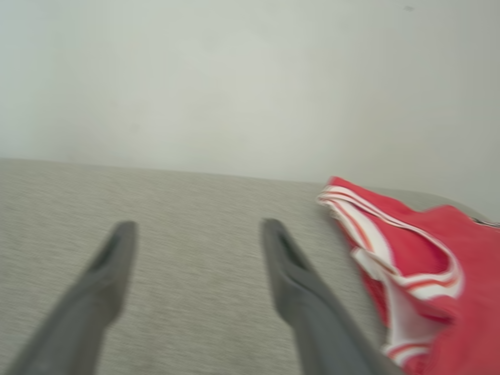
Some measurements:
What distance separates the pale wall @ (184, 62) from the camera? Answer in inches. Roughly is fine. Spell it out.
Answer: eighteen inches
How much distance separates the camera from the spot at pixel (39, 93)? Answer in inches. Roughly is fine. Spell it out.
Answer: eighteen inches
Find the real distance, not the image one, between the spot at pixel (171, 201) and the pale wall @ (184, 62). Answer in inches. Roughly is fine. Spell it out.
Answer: ten inches
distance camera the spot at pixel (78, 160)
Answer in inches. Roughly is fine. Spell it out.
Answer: twenty inches
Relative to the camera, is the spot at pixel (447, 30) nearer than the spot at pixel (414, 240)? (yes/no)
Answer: no
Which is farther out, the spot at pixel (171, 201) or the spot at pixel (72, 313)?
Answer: the spot at pixel (171, 201)
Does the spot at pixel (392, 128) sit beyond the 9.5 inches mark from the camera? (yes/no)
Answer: yes
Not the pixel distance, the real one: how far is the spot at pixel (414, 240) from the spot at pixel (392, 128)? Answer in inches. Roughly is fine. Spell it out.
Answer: twelve inches
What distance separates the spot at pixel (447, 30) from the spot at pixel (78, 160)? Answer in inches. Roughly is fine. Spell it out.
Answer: twenty-three inches
